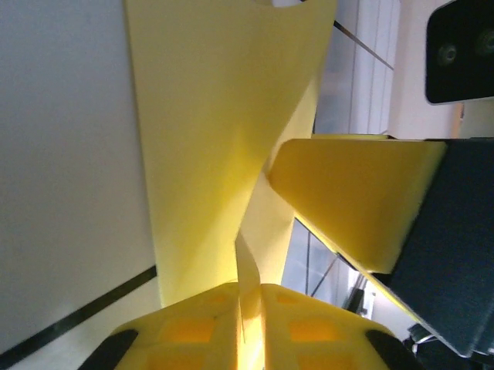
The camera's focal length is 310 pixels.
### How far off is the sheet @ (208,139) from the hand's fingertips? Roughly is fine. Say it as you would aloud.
Two inches

